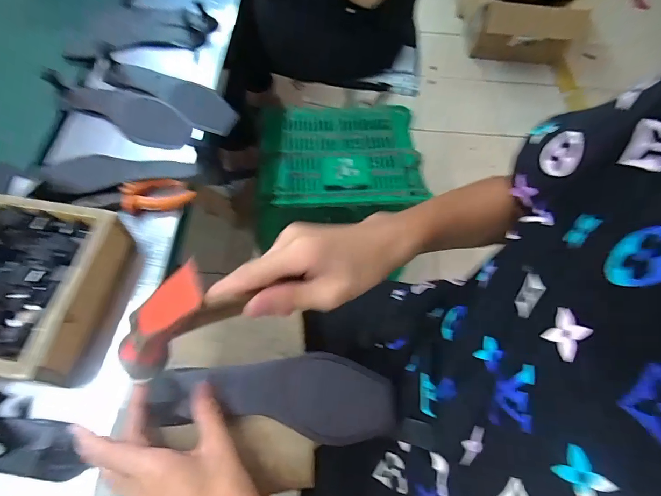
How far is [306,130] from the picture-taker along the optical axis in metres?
0.880

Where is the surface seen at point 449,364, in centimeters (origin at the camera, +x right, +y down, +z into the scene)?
(12.7, 12.5, 38.5)

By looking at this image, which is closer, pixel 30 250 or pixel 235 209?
pixel 30 250

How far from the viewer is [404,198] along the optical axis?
788 millimetres

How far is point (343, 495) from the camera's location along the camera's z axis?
1.910 feet

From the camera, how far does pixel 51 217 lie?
409 millimetres

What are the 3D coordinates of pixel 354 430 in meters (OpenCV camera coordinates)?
(0.024, 0.182, 0.360)

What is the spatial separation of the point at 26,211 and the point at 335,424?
16.14 inches

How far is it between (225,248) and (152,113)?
0.731 metres

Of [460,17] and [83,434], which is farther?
[460,17]

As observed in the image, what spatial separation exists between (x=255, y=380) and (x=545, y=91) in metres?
2.213

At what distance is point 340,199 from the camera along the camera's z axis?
2.514 feet

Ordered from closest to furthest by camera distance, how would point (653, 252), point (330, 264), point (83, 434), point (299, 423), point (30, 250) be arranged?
point (653, 252) < point (330, 264) < point (83, 434) < point (299, 423) < point (30, 250)

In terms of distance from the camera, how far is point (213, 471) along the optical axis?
0.276m

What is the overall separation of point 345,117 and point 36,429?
82.9 cm

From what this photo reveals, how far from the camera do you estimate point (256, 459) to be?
32.5 cm

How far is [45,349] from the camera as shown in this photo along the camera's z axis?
33.4 centimetres

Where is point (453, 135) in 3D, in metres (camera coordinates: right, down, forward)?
(0.561, -0.511, 1.643)

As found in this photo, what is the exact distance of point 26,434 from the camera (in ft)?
1.082

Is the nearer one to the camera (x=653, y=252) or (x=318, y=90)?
(x=653, y=252)

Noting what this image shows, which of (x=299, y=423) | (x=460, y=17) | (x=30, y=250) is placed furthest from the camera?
(x=460, y=17)

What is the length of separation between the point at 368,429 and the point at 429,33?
228.7 cm

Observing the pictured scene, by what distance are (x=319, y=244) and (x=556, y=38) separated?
232.6 cm
